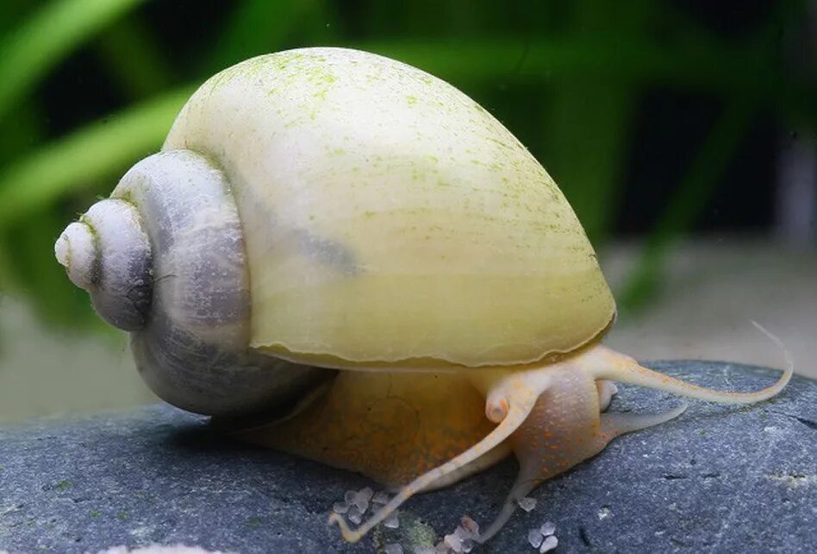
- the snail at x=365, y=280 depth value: 82 mm
